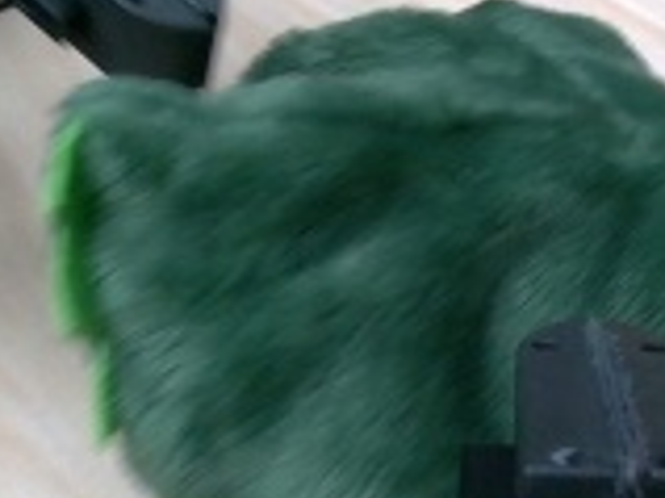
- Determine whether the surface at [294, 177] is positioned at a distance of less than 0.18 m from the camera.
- yep
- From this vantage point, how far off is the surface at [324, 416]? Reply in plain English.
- Depth: 0.117 m.
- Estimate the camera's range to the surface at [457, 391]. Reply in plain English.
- Its depth is about 0.110 m.
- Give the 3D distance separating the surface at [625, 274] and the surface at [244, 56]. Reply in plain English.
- Best guess: 0.227 m.
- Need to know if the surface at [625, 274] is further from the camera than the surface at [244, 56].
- nope
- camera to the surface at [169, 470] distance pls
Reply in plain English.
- 0.120 m.
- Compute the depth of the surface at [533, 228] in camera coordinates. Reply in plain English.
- Approximately 0.117 m.
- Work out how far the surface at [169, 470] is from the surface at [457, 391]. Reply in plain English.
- Straight line: 0.039 m.
